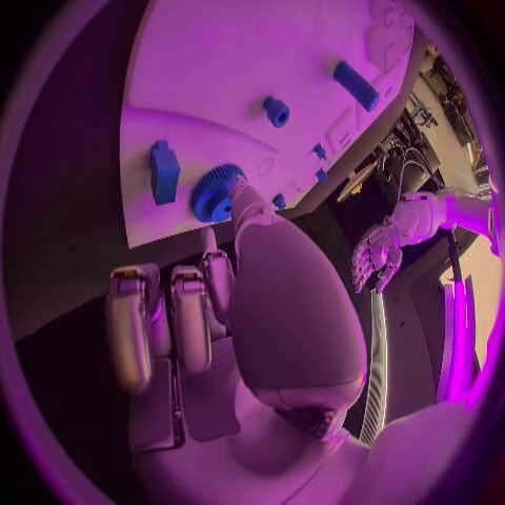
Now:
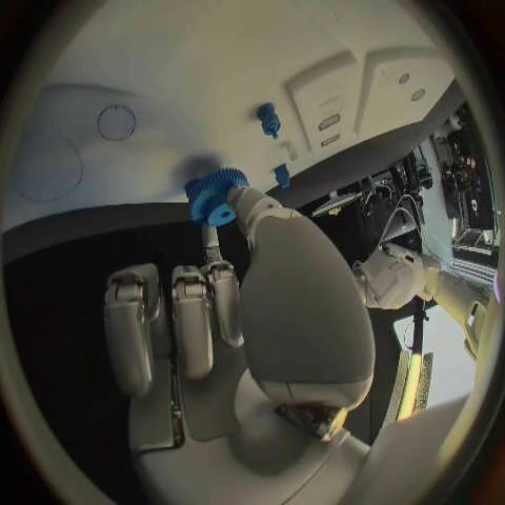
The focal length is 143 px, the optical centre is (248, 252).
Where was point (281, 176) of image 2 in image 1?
[320, 175]
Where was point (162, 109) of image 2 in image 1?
[282, 157]
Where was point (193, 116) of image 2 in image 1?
[291, 158]
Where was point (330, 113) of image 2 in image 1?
[345, 132]
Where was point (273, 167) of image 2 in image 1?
[316, 172]
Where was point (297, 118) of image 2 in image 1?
[329, 142]
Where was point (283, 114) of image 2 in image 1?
[323, 143]
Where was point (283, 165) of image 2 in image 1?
[320, 169]
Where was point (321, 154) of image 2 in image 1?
[341, 153]
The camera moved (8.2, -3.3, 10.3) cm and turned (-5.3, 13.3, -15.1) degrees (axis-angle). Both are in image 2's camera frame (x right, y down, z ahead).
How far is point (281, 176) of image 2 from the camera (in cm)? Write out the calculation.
In image 1: (320, 175)
Lens distortion: too large to triangulate
Depth ≈ 18.8 cm
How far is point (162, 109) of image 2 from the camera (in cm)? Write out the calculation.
In image 1: (282, 157)
Lens distortion: too large to triangulate
Depth ≈ 5.8 cm
